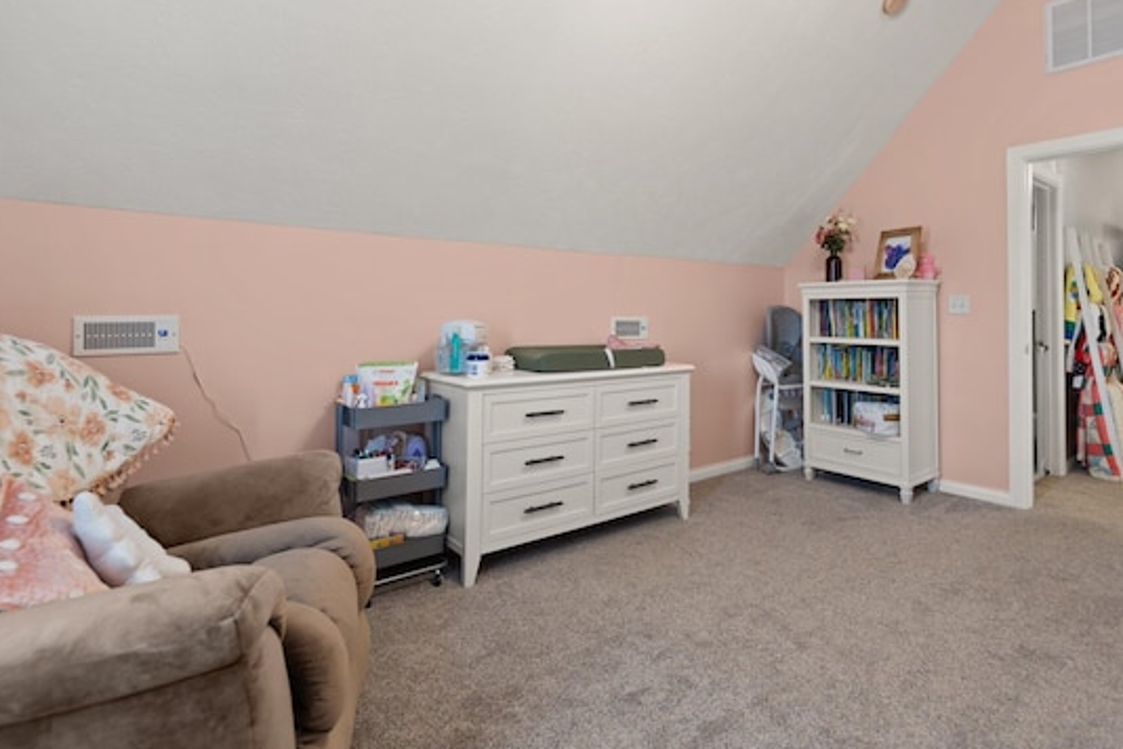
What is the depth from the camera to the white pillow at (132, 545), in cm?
116.1
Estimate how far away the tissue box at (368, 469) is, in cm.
242.8
